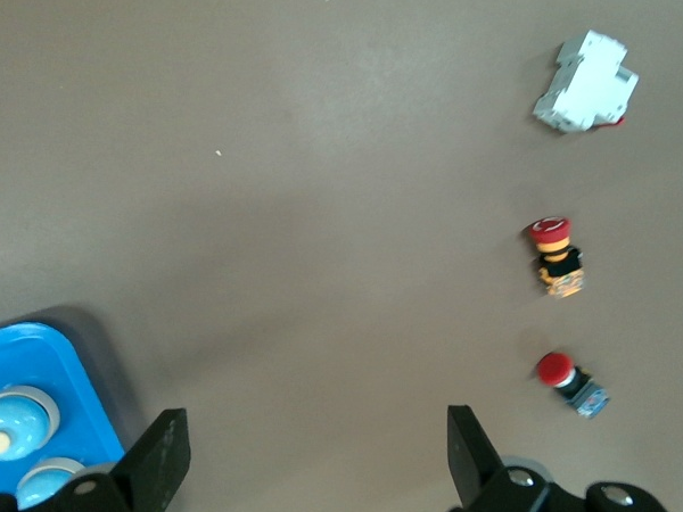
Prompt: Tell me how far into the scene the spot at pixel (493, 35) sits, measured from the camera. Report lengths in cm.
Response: 40.6

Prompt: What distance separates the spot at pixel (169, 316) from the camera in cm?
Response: 42.5

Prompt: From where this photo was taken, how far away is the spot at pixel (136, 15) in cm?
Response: 36.6

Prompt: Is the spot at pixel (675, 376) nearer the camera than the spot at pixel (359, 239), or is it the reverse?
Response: spot at pixel (359, 239)

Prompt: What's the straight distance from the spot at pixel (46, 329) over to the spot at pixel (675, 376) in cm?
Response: 67.2

